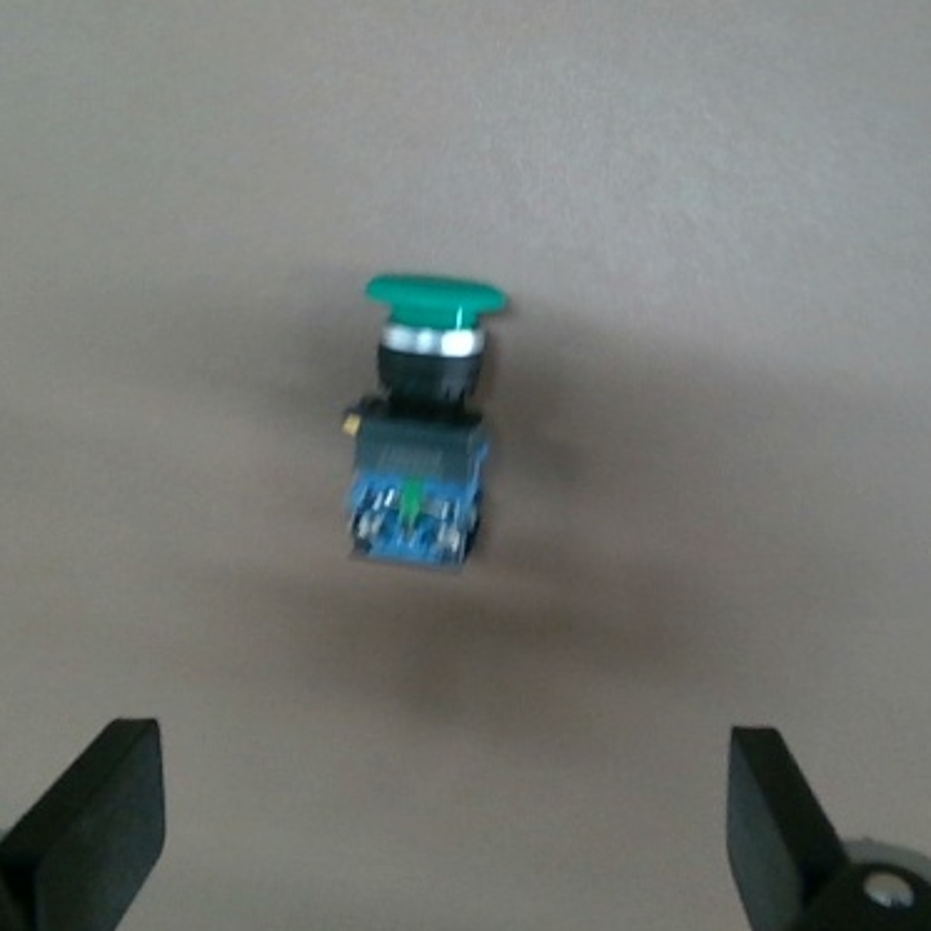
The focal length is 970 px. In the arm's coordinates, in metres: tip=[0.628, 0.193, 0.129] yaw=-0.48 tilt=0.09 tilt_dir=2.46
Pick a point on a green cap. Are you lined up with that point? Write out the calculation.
Green cap: pixel (425, 300)
Going straight down, the gripper lands at: (514, 555)
Offset right in the image ≈ -0.020 m
Offset up in the image ≈ 0.076 m
Image right, in the arm's axes = (cos(yaw), sin(yaw)) = (cos(-0.48), sin(-0.48)) = (0.887, -0.462)
Image up, in the arm's axes = (-sin(yaw), cos(yaw)) = (0.462, 0.887)
Move = offset right * image right + offset up * image up = -0.020 * (0.887, -0.462) + 0.076 * (0.462, 0.887) = (0.017, 0.077) m
Target = tip + move = (0.628, 0.193) + (0.017, 0.077) = (0.645, 0.270) m
Length of the move = sqrt(0.017^2 + 0.077^2) = 0.079 m
Lined up (within 0.02 m)? 0.079 >= 0.02, so no
